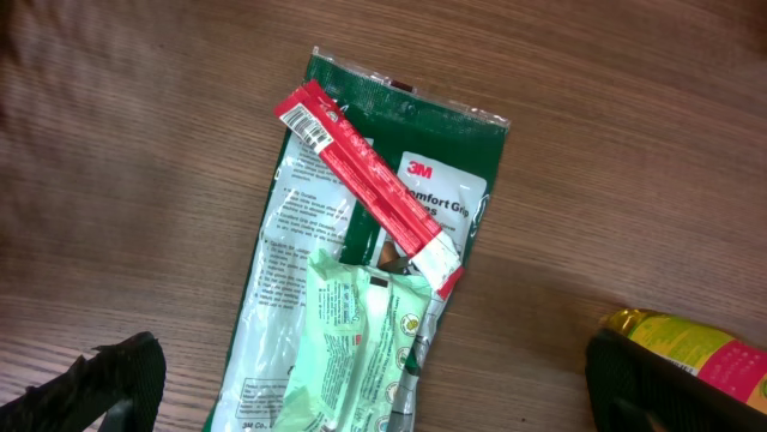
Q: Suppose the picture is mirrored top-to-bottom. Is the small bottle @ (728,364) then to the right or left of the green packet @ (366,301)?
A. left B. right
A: B
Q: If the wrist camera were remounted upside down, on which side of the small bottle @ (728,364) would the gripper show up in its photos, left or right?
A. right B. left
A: A
